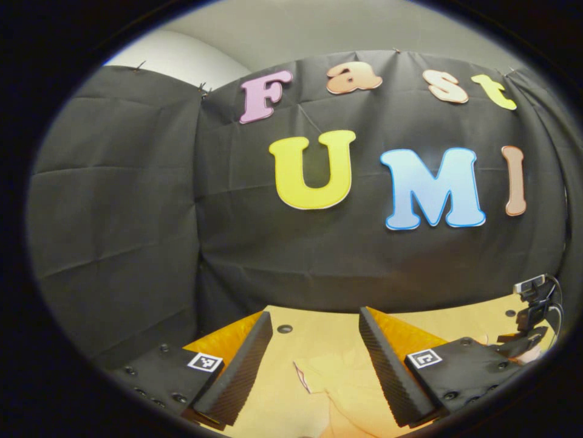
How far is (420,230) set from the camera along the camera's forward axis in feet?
1.17

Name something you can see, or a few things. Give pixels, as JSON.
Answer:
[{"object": "grey ceiling", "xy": [319, 27]}]

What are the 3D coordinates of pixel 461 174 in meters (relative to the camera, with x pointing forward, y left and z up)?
(0.295, -0.369, 0.117)

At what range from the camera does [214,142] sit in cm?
52.8

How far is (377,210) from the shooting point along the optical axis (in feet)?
1.29

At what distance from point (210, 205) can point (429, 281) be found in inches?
25.29

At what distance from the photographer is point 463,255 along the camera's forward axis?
12.65 inches

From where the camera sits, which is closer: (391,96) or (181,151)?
(391,96)

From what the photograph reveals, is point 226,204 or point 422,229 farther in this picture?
point 226,204

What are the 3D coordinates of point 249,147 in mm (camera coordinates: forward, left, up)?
(495, 119, 222)

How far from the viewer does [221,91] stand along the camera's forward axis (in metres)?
0.52

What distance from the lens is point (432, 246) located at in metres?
0.35

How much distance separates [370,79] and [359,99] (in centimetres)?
9.0

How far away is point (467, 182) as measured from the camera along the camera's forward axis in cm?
29.1

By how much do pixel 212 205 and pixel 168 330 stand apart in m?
0.47

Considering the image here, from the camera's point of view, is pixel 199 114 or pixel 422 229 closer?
pixel 422 229

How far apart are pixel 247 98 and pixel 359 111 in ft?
1.12

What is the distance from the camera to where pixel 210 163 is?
21.10 inches
